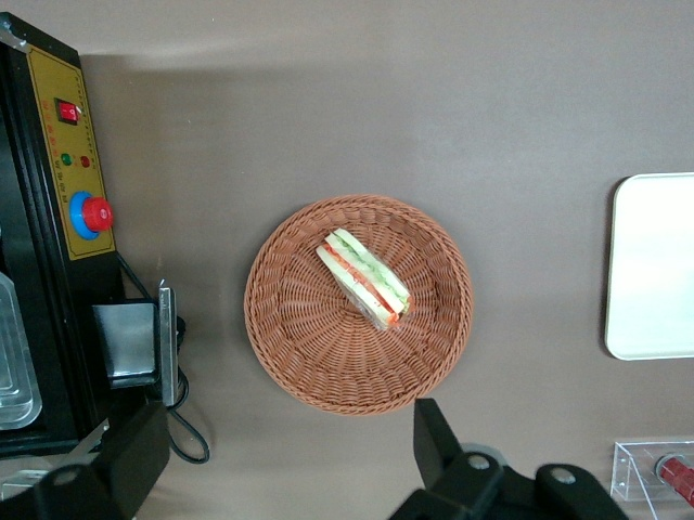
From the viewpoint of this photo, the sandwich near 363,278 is 50 centimeters away.
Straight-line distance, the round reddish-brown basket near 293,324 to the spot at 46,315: 28 centimeters.
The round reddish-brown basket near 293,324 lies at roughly 59 centimeters from the camera.
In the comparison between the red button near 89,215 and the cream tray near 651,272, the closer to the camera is the red button.
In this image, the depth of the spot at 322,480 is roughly 64 centimeters.
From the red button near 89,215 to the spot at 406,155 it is 40 centimeters.
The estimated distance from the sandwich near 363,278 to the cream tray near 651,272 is 43 centimeters.
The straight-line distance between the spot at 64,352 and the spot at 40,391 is 5 centimeters.
